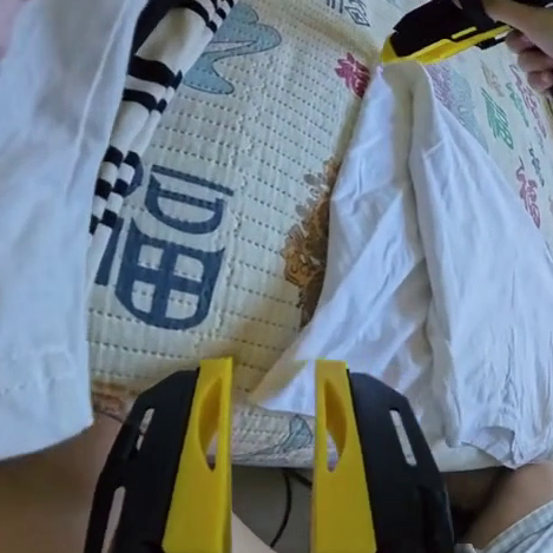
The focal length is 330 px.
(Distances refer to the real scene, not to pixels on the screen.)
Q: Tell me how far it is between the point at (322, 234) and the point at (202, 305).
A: They're about 108 mm apart.
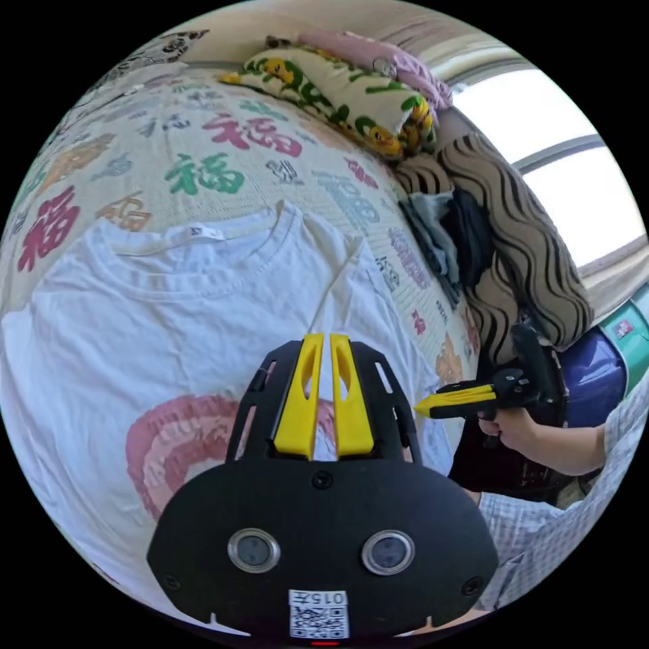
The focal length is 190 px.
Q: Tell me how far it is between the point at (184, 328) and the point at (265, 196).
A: They're about 227 mm apart.
